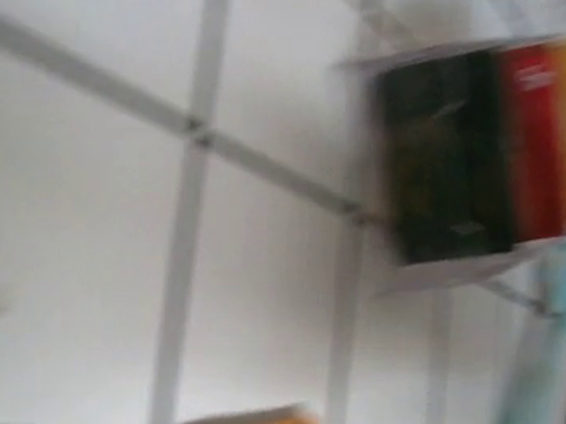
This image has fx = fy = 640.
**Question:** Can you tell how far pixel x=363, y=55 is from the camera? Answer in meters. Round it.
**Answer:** Roughly 0.31 m from the viewpoint.

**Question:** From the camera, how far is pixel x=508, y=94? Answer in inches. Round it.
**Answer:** About 12 in.

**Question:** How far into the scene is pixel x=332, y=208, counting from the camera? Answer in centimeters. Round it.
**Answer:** The depth is 28 cm.

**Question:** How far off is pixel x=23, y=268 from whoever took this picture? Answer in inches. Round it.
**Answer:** I'd say 6 in.

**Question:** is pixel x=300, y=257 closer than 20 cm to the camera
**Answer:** No.

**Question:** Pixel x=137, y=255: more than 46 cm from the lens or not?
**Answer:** No.

